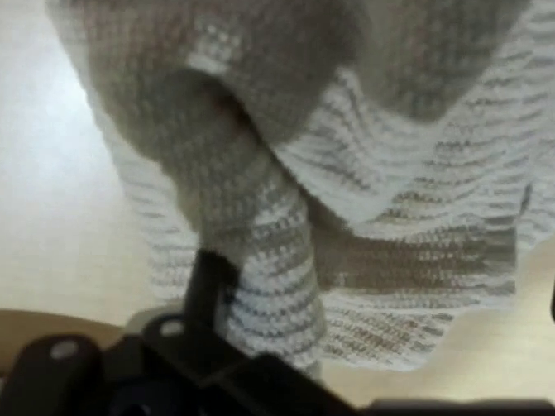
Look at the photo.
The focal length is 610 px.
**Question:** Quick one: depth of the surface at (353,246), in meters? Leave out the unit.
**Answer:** 0.18

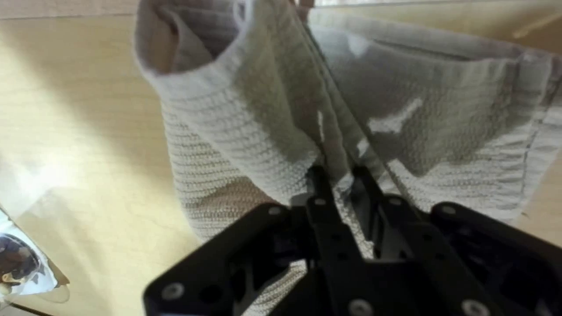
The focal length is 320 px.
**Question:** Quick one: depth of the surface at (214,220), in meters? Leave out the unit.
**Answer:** 0.19

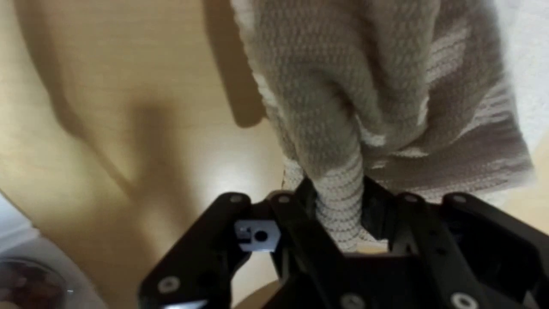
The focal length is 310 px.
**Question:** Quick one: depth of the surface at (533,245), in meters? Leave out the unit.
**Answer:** 0.10

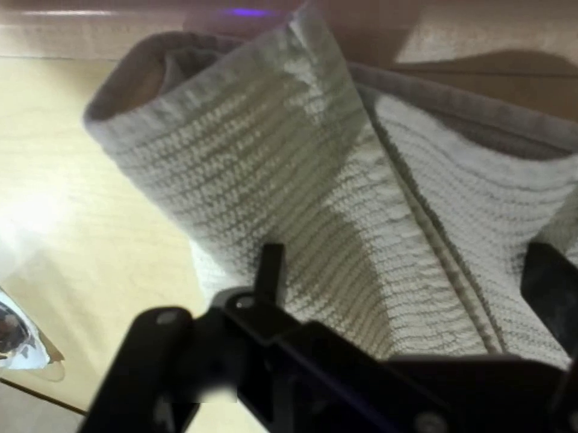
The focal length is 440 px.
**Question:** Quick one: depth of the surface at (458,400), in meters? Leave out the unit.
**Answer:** 0.08

